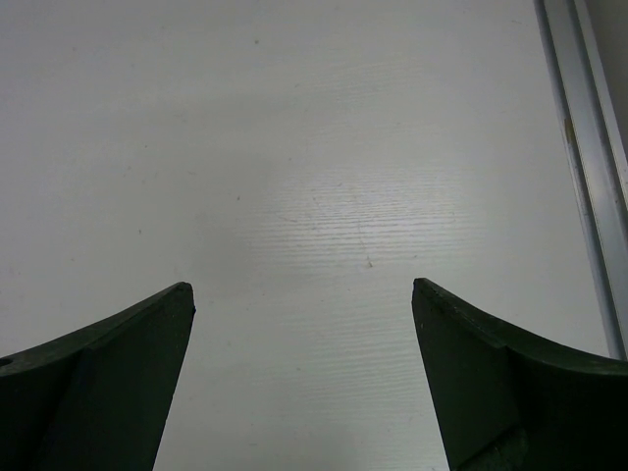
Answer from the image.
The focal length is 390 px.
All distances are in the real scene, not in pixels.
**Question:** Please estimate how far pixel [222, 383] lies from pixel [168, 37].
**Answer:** about 32 centimetres

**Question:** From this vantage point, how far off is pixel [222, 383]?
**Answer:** about 30 centimetres

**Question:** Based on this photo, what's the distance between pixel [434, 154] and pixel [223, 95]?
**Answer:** about 19 centimetres

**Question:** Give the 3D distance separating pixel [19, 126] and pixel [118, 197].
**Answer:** about 12 centimetres

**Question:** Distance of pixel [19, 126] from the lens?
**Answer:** about 35 centimetres

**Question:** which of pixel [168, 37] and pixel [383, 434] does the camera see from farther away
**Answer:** pixel [168, 37]

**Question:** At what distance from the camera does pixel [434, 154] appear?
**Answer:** about 33 centimetres

